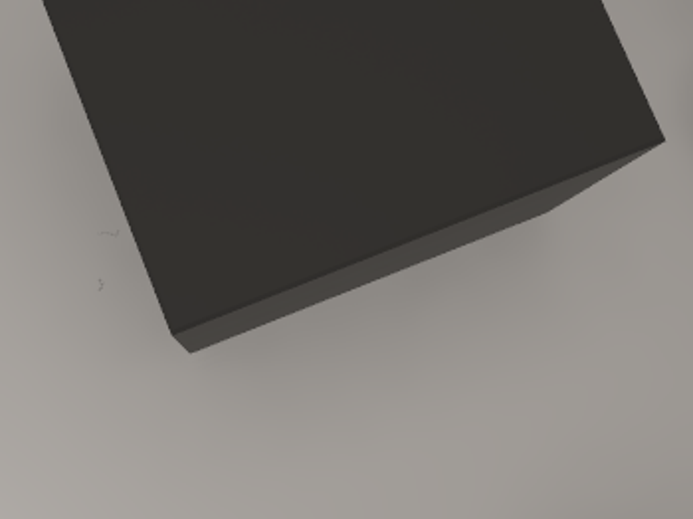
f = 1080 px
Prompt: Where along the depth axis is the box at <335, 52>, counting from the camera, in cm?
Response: 18.2cm

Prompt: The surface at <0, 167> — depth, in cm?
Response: 24.5cm

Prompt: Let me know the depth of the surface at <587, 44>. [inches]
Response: 7.3in

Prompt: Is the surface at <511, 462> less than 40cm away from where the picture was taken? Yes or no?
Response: yes

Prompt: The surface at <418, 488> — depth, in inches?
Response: 9.6in

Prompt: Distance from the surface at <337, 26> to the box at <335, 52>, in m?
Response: 0.005m

